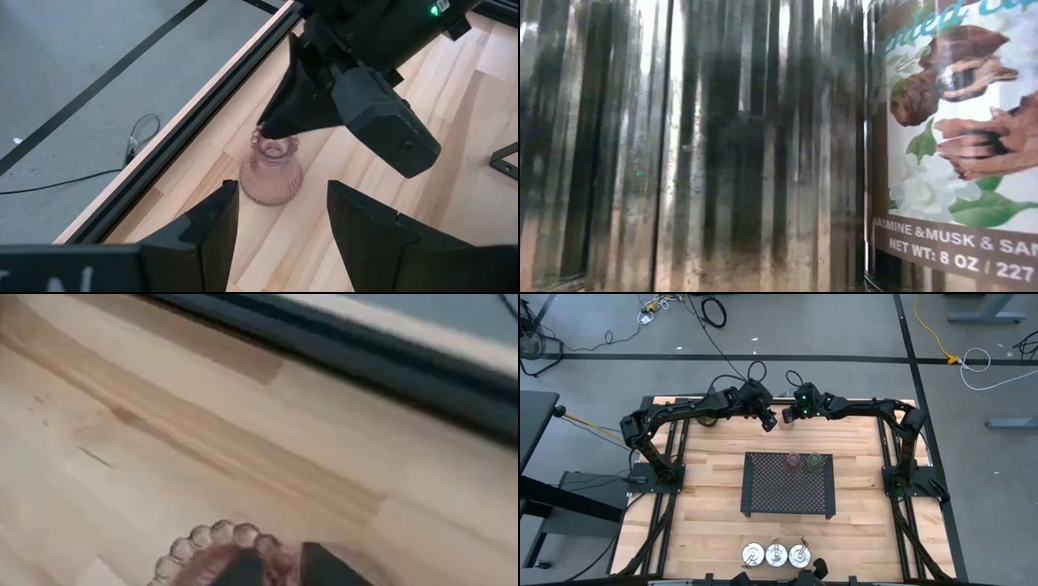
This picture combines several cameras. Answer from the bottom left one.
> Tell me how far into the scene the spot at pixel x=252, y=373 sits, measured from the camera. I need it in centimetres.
24.2 cm
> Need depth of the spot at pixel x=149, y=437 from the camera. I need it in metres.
0.247 m
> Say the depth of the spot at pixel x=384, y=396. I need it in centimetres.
21.1 cm
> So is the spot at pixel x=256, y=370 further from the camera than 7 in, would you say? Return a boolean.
true
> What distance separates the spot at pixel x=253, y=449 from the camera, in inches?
8.8 in
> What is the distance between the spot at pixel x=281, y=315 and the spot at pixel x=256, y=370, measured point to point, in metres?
0.029 m
